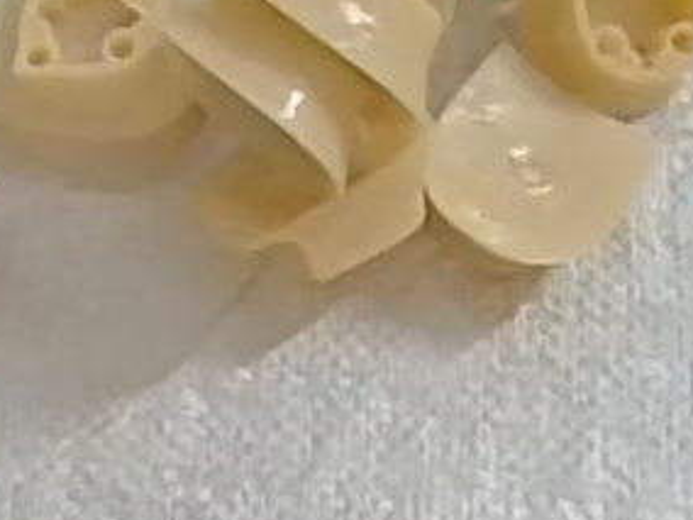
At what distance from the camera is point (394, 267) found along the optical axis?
0.999ft

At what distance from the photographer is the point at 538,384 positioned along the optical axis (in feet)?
0.982

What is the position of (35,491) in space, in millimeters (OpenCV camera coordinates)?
(-59, 44, 273)

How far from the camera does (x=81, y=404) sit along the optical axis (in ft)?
0.925

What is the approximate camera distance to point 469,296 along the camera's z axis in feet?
0.998

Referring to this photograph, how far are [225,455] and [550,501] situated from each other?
0.062 m

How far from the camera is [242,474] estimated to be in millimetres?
281

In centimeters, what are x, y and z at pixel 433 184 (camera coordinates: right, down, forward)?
(1.6, -1.5, 28.8)

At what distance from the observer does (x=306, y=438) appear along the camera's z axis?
28.7 cm

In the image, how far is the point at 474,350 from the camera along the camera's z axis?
0.300 m

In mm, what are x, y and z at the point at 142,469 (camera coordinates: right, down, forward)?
(-39, 40, 278)

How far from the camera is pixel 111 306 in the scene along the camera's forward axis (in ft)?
0.956

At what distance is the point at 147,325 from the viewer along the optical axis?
11.46 inches

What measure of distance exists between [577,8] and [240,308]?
0.300ft
